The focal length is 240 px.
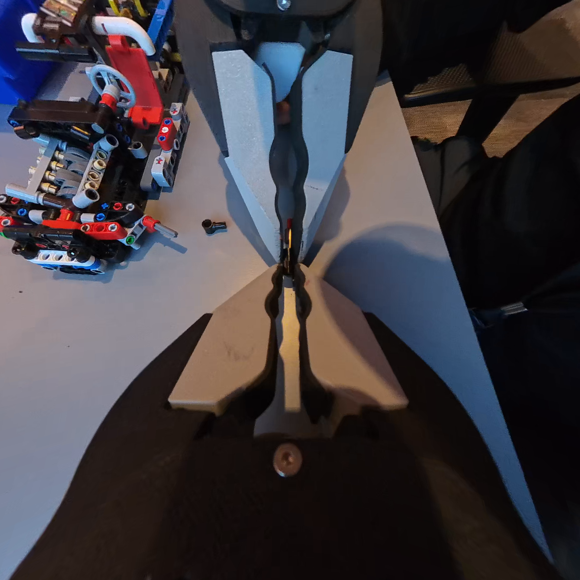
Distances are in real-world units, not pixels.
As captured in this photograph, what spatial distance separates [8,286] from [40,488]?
125 mm

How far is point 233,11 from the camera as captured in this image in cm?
10.0

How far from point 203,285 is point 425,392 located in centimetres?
13.9

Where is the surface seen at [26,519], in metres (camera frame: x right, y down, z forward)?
(-0.134, 0.117, 0.124)

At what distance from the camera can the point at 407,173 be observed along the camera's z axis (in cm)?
19.3

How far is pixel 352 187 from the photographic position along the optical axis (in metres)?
0.19

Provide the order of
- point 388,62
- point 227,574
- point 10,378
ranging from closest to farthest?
1. point 227,574
2. point 10,378
3. point 388,62

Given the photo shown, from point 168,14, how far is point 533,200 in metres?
0.31

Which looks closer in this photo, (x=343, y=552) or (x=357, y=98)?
(x=343, y=552)

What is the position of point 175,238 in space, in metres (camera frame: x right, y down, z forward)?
(-0.082, -0.037, 0.174)

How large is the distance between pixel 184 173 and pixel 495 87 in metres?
0.35

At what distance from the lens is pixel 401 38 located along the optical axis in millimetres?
226

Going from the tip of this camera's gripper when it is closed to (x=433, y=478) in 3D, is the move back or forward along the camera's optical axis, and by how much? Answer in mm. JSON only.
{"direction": "back", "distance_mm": 105}

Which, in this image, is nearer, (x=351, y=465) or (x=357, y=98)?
(x=351, y=465)

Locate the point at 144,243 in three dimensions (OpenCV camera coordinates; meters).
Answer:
(-0.103, -0.033, 0.172)

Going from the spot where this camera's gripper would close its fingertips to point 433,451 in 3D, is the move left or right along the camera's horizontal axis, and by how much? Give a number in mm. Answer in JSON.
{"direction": "right", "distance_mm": 32}

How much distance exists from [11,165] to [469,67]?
448mm

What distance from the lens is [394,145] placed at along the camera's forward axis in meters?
0.20

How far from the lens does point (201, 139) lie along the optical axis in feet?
0.66

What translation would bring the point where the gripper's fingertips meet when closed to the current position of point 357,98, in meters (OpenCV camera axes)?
(0.033, -0.079, -0.033)

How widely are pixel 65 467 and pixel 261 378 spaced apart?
14.6cm

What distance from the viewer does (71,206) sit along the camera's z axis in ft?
0.48

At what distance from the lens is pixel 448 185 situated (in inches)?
11.72

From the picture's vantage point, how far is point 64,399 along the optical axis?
0.14 m

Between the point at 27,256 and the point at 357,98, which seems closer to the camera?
the point at 357,98

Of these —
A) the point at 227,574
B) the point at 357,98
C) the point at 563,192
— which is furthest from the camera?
the point at 563,192

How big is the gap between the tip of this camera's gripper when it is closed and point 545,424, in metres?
0.26
